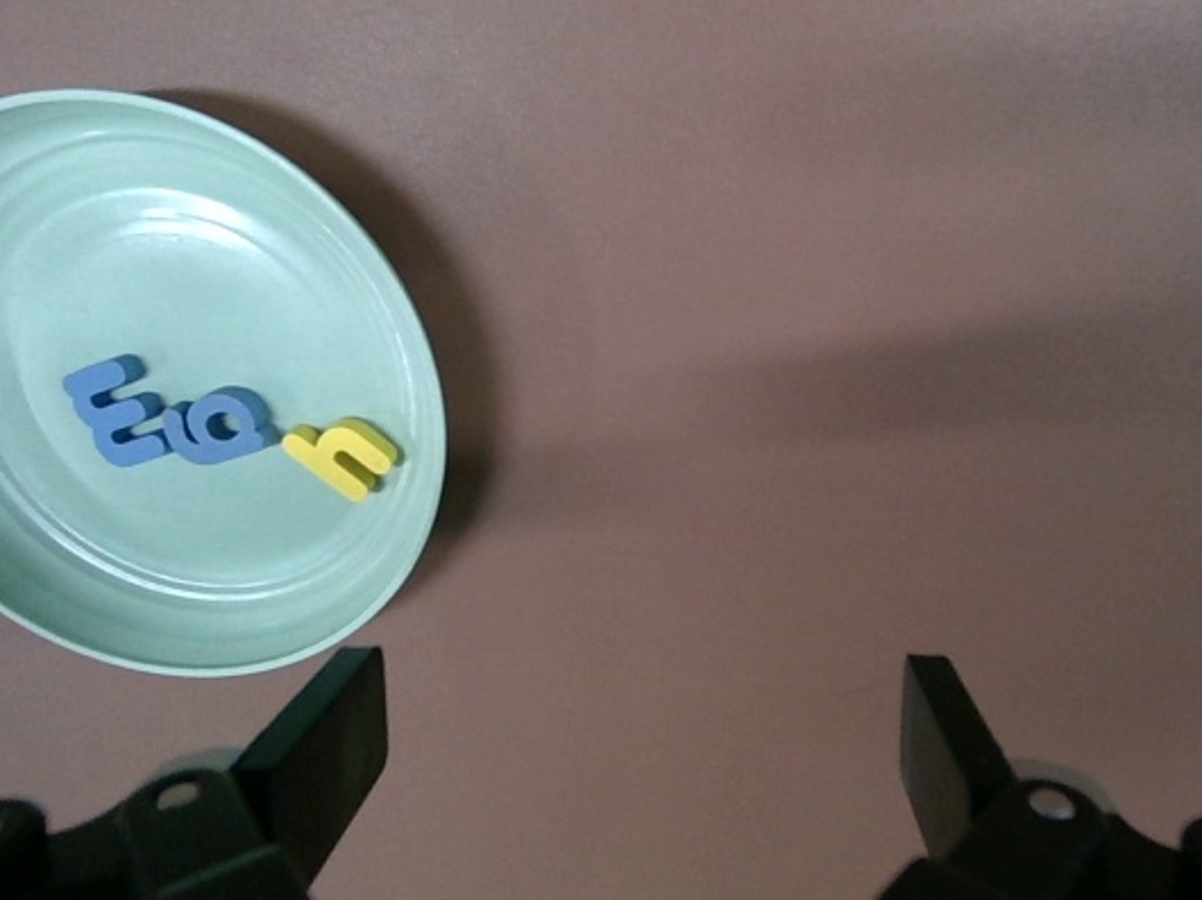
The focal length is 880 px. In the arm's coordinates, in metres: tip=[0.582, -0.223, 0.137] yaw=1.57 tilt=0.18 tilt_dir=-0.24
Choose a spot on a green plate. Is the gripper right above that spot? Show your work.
Green plate: pixel (105, 606)
Going straight down, the gripper lands at: (688, 437)
Error right in the picture: about -0.212 m
Error up in the picture: about -0.061 m
Picture right, in the arm's axes = (cos(yaw), sin(yaw)) = (cos(1.57), sin(1.57)) = (0.001, 1.000)
Picture up, in the arm's axes = (-sin(yaw), cos(yaw)) = (-1.000, 0.001)
Move = error right * picture right + error up * picture up = -0.212 * (0.001, 1.000) + (-0.061) * (-1.000, 0.001) = (0.061, -0.212) m
New position = tip + move = (0.582, -0.223) + (0.061, -0.212) = (0.643, -0.435) m
Distance to move = sqrt(0.061^2 + (-0.212)^2) = 0.221 m
Lined up (within 0.02 m)? 0.221 >= 0.02, so no
